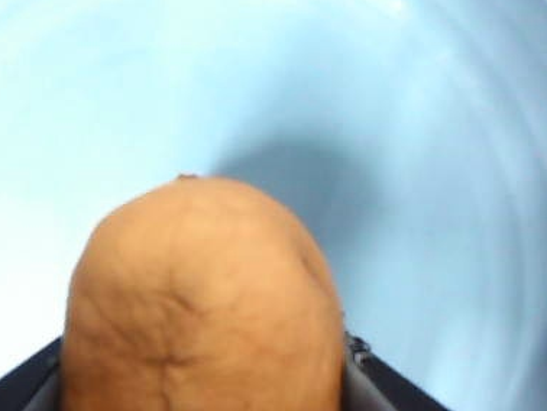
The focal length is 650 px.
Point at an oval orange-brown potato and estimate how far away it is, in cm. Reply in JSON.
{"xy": [203, 353], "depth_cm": 9.3}
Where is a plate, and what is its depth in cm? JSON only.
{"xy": [42, 49], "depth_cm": 16.1}
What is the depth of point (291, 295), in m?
0.099
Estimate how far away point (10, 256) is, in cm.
16.7
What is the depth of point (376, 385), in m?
0.107
